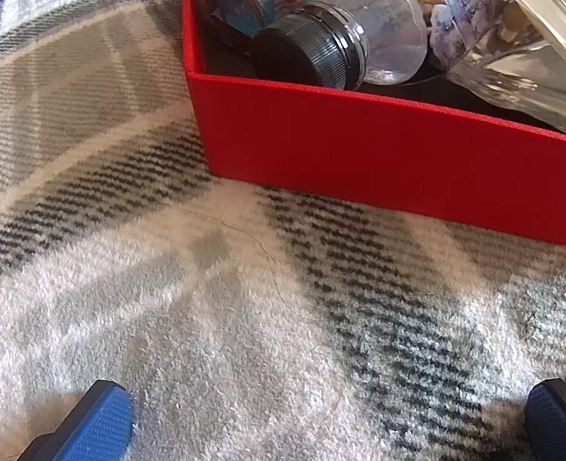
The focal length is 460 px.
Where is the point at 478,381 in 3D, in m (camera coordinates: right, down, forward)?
(0.044, 0.035, 0.096)

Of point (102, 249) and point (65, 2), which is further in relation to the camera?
point (65, 2)

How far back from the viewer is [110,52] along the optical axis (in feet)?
0.679

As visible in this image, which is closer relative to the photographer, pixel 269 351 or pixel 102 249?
pixel 269 351

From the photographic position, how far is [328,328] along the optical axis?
10.8 cm

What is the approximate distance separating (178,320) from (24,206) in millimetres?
78

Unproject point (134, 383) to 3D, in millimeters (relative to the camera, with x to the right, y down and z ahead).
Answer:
(-36, 36, 104)

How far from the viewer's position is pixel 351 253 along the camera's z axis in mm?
120

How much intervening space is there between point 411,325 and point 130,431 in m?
0.071

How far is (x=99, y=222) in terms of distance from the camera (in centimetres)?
13.6

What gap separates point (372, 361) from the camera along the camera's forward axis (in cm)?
10.1

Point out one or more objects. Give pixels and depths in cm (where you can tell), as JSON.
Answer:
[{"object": "black cap", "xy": [311, 44]}, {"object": "red box", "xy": [429, 152], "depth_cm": 10.7}]

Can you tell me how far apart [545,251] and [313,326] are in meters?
0.069

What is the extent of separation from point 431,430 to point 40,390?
0.095 metres

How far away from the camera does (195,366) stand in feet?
0.345

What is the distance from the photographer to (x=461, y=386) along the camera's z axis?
95 millimetres

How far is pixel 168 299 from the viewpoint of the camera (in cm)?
11.7

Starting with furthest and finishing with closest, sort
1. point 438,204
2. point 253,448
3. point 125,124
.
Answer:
point 125,124, point 438,204, point 253,448
